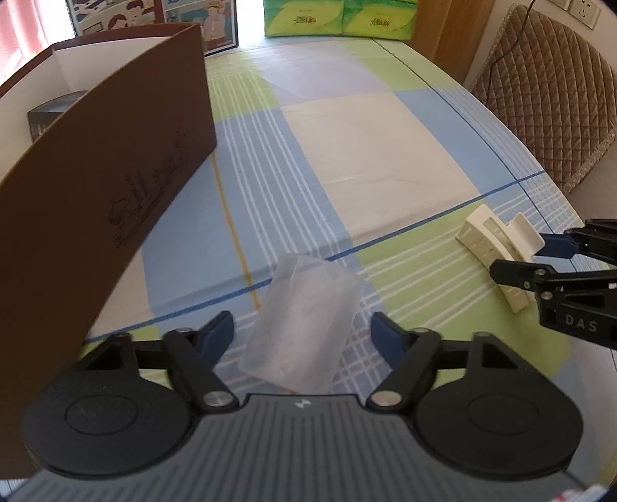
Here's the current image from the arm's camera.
In the depth comparison of the point at (145, 303) and the point at (349, 153), the closer one is the point at (145, 303).
The 3D distance between the point at (304, 210) and the point at (145, 303) comes to 5.2 inches.
Out of the point at (356, 337) and the point at (304, 210), closest to the camera is the point at (356, 337).
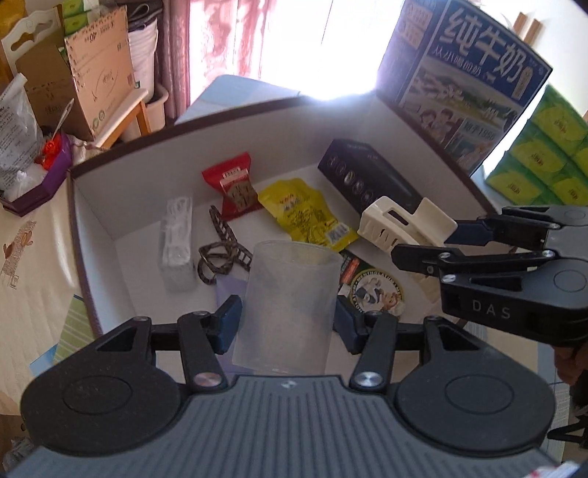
In the depth comparison of the point at (118, 61) and the point at (129, 256), the closer one is the point at (129, 256).
The 3D distance between the point at (297, 45) and the point at (221, 230) comes to 51.0 inches.
Out of the point at (216, 72) and the point at (156, 288), closest to the camera is the point at (156, 288).
